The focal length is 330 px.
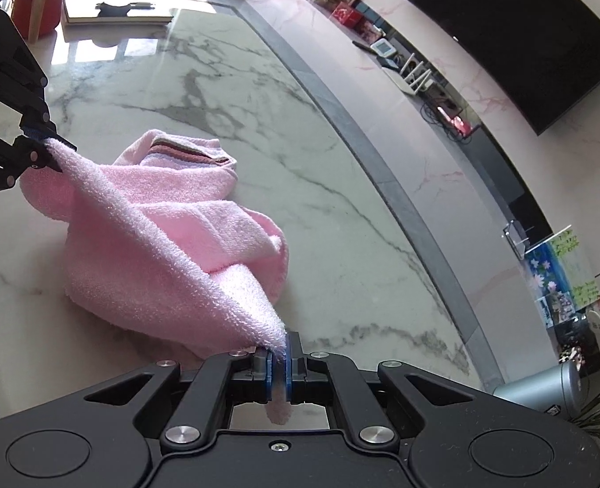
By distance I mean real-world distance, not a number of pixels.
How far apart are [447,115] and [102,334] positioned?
1.757 m

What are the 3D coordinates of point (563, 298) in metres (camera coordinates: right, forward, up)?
(1.244, 1.165, -0.233)

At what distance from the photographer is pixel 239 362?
9.3 centimetres

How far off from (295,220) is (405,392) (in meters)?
0.351

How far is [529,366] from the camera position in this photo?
3.888ft

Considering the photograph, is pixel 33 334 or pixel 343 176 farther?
pixel 343 176

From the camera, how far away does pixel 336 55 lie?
5.234ft

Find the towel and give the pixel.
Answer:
[177,228]

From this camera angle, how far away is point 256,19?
178.2 cm

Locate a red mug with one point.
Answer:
[38,6]

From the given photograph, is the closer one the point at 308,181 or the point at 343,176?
the point at 308,181

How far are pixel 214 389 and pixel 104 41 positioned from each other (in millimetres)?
569

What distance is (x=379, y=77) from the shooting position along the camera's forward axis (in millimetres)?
1470

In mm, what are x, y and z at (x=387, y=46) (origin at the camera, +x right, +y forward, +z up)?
(511, 1588, 1123)

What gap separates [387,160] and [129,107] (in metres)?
1.390

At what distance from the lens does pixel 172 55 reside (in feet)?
1.510

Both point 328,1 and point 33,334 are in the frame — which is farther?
point 328,1

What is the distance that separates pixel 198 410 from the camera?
6.1 cm

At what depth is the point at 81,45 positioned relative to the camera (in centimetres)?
36.2
